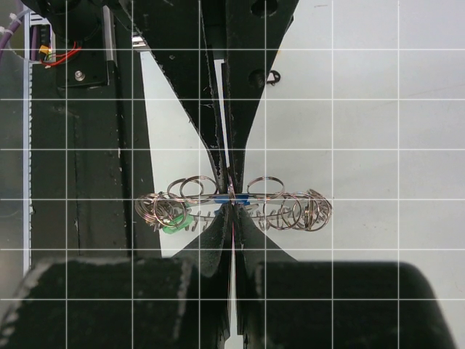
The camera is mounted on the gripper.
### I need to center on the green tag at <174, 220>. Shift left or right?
left

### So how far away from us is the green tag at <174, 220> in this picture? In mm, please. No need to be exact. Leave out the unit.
194

